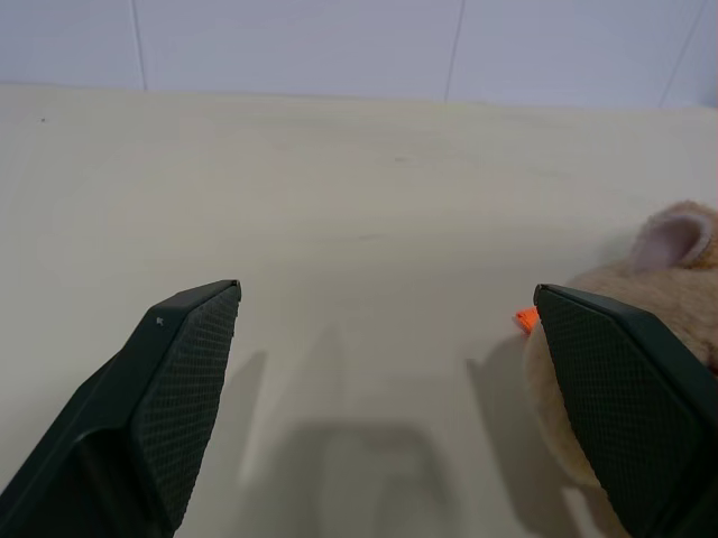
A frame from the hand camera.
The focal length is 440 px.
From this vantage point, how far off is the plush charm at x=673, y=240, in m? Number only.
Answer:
0.121
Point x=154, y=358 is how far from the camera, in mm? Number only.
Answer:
66
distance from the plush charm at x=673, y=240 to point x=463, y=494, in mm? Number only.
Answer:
94
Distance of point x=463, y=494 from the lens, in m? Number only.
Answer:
0.130
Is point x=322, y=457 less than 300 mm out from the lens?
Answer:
yes
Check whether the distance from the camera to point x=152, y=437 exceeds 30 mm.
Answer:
yes
